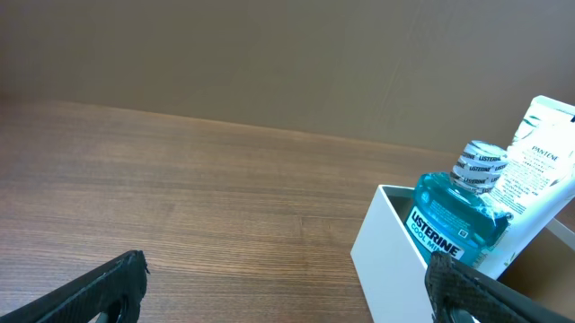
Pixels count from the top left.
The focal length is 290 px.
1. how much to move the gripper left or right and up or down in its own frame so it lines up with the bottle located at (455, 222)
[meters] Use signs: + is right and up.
[0.139, -0.078]
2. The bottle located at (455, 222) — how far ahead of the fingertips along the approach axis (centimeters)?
12.2
